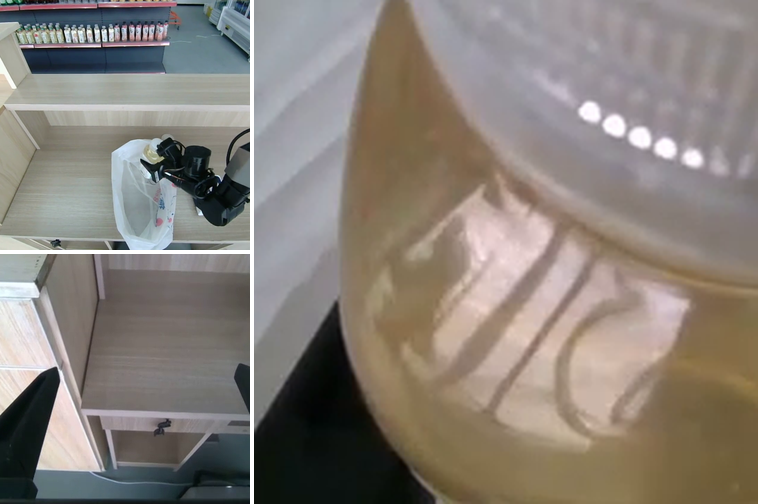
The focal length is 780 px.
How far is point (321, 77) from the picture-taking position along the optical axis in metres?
0.194

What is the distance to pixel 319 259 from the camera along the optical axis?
8.59 inches

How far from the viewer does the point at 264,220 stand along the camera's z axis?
197 millimetres

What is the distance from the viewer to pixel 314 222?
210 mm

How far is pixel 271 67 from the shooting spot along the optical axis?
18.4 centimetres

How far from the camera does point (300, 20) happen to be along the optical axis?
7.29 inches

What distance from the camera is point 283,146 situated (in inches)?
7.58
